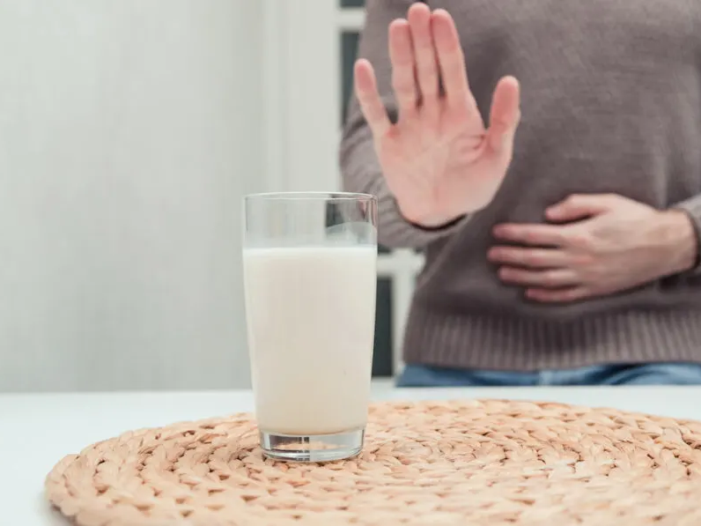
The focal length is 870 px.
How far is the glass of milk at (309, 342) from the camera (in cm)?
49.2
